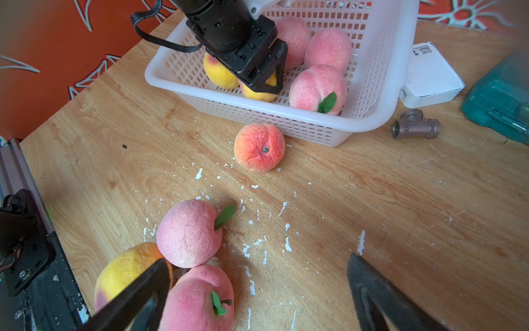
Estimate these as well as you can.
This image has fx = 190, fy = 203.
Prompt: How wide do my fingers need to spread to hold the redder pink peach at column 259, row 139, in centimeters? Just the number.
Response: 7.0

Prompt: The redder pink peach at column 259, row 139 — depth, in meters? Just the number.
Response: 0.241

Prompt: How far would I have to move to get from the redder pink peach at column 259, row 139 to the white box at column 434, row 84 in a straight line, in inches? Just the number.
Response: 10.7

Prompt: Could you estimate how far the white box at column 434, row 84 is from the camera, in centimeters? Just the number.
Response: 27.2

